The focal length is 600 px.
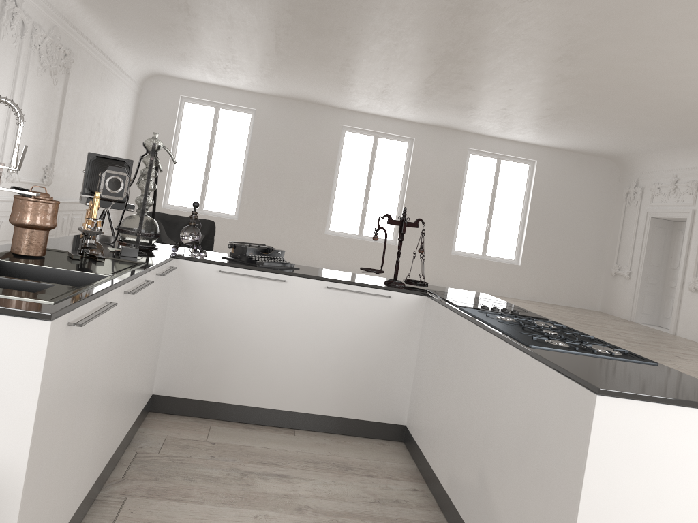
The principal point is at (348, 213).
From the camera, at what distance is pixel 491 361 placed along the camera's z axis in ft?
7.99

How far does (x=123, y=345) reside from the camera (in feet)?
7.81

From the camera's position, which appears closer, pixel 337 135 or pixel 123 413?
pixel 123 413

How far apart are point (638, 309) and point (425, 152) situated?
6042 millimetres

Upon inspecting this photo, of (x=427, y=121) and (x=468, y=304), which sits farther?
(x=427, y=121)

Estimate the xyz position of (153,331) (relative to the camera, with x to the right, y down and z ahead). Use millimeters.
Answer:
(-982, 595, 3018)

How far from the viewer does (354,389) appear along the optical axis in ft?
11.4

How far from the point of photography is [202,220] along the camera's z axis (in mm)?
7284

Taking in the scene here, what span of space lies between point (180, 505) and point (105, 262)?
1044 millimetres

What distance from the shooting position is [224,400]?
11.1 feet

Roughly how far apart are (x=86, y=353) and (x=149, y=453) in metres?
1.20

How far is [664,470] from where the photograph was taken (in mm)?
1695

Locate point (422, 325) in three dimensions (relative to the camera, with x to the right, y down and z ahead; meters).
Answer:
(0.43, 0.66, 3.53)

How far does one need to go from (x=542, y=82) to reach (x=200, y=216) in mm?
8175

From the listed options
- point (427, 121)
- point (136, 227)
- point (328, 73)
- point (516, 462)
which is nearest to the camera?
point (516, 462)

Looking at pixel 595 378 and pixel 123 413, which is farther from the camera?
pixel 123 413

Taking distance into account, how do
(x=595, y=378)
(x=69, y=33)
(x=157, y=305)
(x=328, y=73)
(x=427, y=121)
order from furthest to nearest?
(x=427, y=121), (x=328, y=73), (x=69, y=33), (x=157, y=305), (x=595, y=378)

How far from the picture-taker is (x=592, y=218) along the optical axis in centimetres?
1509

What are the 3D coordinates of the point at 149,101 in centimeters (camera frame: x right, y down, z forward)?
(-455, -256, 1375)

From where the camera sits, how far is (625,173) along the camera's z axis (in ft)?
49.0

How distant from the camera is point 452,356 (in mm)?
2904

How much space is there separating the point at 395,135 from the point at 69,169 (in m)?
7.48

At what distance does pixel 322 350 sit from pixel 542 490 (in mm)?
1757
